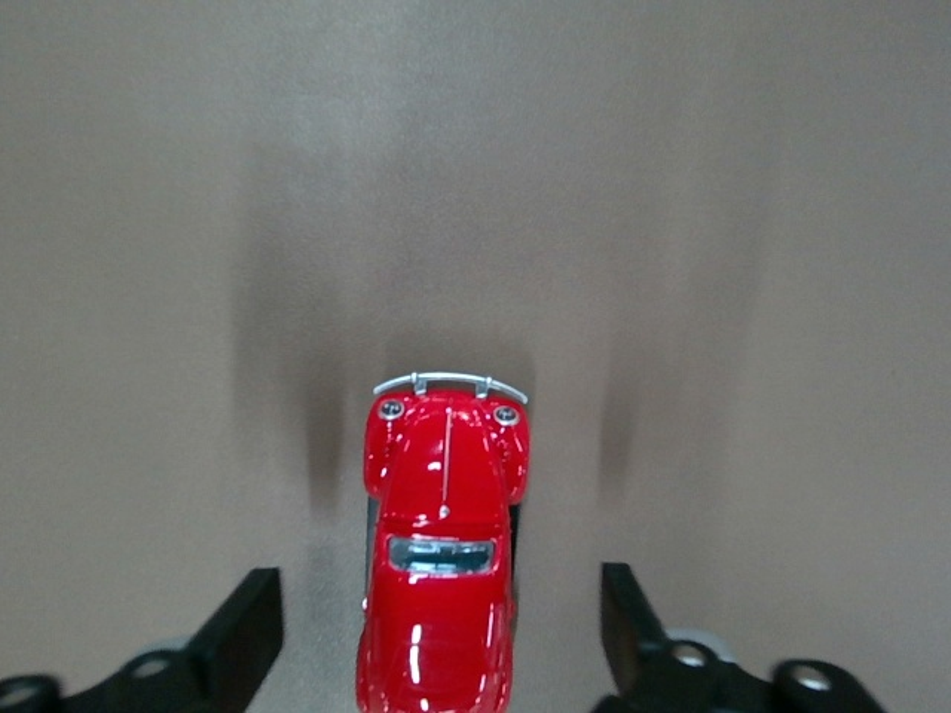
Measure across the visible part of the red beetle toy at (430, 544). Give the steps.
Actual size: about 3.6 cm
Edge pixels: (369, 542), (512, 547)
Size in pixels = sqrt((512 - 369)^2 + (547 - 542)^2) = 143 px
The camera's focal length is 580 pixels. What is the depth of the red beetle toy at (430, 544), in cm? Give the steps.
Distance = focal length * actual size / size in pixels = 580 * 3.6 / 143 = 14.6 cm
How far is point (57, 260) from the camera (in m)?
0.157
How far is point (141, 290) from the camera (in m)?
0.159
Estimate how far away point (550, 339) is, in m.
0.167
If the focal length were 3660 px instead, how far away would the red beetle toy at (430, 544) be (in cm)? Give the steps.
Distance = focal length * actual size / size in pixels = 3660 * 3.6 / 143 = 92.1 cm
